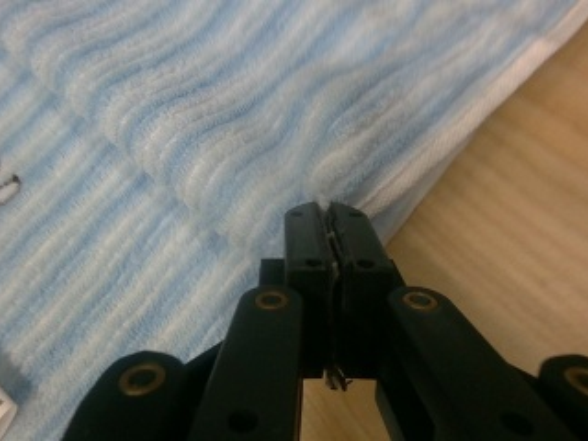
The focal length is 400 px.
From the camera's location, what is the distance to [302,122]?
0.14 metres

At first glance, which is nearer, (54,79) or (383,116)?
(383,116)

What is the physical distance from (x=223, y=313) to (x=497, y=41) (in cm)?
12.7

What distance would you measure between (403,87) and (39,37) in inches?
5.85

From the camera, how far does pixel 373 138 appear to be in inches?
5.10

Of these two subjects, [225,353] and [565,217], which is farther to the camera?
[565,217]

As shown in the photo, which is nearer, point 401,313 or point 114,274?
point 401,313

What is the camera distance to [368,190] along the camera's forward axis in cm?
12.3

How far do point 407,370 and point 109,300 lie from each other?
0.11 m

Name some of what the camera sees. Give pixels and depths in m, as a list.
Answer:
- towel (261,101): 0.149 m

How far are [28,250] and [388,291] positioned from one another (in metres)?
0.13

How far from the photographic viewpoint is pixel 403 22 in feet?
0.48

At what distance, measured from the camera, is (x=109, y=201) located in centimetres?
14.3

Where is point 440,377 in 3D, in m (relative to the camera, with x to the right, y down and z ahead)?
(0.020, 0.022, 0.056)

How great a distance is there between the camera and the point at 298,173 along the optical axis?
13.2 centimetres

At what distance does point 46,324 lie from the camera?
137 mm

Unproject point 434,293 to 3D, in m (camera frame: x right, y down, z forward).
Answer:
(0.026, 0.014, 0.075)

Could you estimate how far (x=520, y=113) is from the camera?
0.14 m
